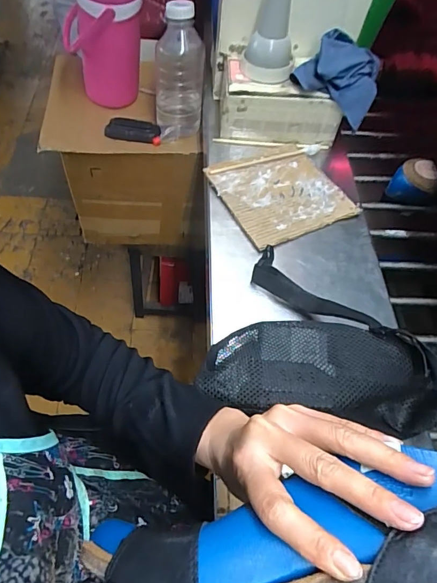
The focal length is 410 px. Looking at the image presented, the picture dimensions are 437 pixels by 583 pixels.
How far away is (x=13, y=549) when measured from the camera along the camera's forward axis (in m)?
0.194

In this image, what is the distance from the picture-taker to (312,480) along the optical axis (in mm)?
220

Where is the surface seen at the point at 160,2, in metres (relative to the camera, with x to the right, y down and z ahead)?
(-0.135, -0.647, 0.934)

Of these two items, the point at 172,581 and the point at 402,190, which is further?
the point at 402,190

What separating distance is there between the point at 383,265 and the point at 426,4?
771 millimetres

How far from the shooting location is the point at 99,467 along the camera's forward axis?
1.342ft

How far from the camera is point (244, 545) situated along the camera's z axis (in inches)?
8.01

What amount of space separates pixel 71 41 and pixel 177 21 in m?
0.232

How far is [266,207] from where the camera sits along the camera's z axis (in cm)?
62.7

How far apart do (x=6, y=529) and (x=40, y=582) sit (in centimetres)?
3.5

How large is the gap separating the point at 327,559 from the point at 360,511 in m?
0.031

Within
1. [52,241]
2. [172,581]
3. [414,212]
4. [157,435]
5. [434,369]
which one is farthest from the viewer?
[52,241]

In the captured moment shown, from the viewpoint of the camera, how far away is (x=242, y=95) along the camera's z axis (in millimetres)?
658

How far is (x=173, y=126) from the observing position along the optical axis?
81.5 cm

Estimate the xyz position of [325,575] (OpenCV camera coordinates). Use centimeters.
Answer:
(4.9, 13.3, 18.8)

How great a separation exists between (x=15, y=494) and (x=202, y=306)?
117.4 cm

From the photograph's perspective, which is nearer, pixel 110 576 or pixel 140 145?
pixel 110 576

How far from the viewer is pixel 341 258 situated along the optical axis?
594 mm

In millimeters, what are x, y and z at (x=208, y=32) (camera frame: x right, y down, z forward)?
(-30, -626, 1017)

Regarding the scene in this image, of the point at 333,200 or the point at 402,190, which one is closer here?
the point at 333,200

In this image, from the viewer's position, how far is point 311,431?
0.243 m

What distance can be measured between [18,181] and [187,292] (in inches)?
39.77

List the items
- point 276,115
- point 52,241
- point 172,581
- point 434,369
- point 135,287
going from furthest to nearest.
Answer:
point 52,241
point 135,287
point 276,115
point 434,369
point 172,581
